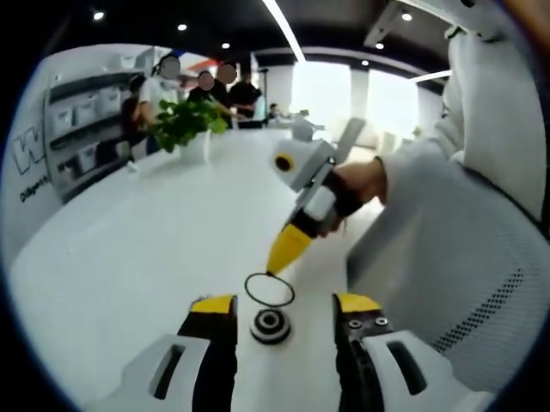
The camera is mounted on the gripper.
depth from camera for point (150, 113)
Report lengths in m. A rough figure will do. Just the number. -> 1.02
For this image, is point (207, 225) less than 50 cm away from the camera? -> Yes.
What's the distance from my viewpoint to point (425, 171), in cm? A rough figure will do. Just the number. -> 17
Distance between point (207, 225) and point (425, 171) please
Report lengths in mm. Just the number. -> 370
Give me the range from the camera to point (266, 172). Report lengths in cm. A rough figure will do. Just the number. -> 59
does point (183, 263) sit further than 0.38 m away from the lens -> No.
